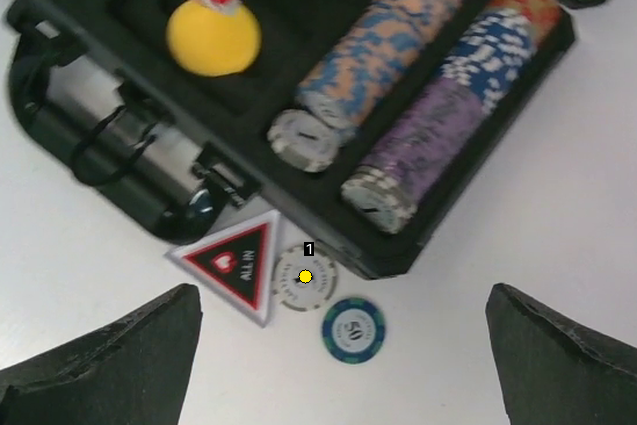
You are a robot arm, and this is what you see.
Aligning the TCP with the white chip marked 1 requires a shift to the left.
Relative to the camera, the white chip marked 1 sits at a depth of 0.307 m.
